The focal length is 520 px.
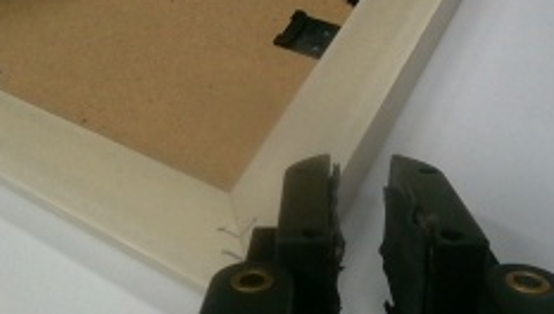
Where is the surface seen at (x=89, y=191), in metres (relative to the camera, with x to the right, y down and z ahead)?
(-0.046, 0.009, 0.131)

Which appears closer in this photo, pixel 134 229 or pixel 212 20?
pixel 134 229

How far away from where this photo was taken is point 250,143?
0.431ft

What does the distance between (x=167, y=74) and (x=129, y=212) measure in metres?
0.053

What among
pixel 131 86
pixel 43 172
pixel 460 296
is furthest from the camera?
pixel 131 86

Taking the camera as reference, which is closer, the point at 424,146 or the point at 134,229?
the point at 134,229

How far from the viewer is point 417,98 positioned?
155 mm

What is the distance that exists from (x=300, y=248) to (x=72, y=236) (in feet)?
0.322

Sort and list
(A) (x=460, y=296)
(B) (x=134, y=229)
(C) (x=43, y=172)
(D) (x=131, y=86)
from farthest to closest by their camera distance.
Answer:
1. (D) (x=131, y=86)
2. (C) (x=43, y=172)
3. (B) (x=134, y=229)
4. (A) (x=460, y=296)

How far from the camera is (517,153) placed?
140 mm

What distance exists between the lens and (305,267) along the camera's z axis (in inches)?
2.89

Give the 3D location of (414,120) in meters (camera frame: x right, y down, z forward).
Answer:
(0.041, -0.011, 0.151)

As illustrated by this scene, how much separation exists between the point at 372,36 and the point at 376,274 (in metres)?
0.067

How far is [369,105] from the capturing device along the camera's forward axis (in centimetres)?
12.6

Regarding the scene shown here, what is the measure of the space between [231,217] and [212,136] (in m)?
0.030

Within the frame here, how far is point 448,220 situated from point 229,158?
67 mm

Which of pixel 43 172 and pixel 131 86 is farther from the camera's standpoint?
pixel 131 86

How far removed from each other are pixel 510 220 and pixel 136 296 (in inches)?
3.90

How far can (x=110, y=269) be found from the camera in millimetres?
142

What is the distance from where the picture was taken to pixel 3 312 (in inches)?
5.60

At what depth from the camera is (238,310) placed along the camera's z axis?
6.5 centimetres

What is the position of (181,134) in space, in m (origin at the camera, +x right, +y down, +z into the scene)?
(-0.025, -0.006, 0.141)

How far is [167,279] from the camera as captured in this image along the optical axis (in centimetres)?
12.2
